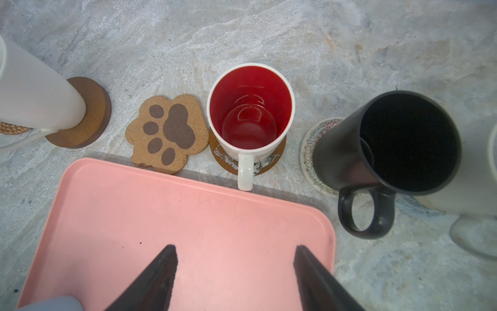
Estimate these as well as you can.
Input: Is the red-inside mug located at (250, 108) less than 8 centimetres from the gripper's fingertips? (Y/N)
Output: N
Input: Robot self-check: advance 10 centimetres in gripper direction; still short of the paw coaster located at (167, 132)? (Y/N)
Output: Y
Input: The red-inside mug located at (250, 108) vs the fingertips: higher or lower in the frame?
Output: higher
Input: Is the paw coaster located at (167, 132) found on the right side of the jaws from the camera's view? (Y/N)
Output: N
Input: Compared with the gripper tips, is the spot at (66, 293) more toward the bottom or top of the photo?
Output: bottom
